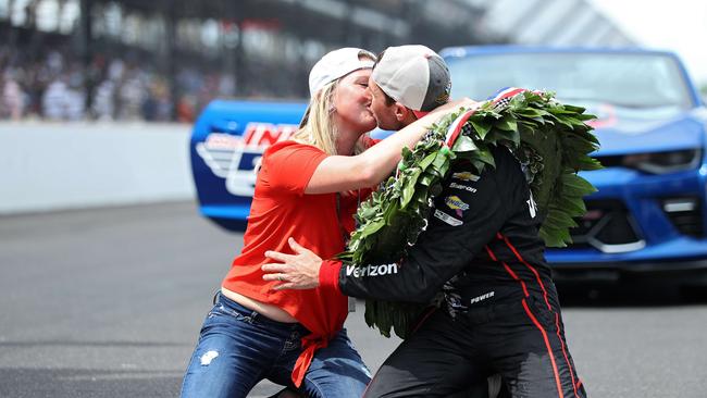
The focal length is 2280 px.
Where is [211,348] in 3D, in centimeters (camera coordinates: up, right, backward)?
(-50, -47, -760)

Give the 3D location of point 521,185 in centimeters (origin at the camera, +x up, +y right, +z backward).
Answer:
(4, 52, -701)

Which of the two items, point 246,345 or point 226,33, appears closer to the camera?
point 246,345

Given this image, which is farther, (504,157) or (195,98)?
(195,98)

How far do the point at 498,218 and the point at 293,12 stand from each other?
47.0m

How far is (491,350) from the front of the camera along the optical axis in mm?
6937

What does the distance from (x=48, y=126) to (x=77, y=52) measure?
2.95m

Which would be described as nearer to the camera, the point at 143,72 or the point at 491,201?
the point at 491,201

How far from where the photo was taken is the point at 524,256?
23.0 feet

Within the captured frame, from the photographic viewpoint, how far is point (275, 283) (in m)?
7.66

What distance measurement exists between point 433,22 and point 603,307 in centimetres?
5369

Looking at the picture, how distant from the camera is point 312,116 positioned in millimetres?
7797

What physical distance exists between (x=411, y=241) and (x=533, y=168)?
495 millimetres

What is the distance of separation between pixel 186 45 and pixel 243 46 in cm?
465

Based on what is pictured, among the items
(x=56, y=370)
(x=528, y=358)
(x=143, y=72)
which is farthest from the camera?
(x=143, y=72)

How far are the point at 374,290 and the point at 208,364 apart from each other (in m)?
0.80

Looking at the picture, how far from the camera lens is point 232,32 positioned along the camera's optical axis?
48.2m

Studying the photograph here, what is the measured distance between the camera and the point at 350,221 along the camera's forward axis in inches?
313

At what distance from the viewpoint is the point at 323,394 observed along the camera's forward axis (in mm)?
7570

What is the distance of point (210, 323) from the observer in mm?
7824

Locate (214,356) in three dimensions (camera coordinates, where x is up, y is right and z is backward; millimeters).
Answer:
(-518, -457, -7523)

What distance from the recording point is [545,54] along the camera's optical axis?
58.3 ft

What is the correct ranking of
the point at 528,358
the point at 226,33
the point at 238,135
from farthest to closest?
the point at 226,33 → the point at 238,135 → the point at 528,358
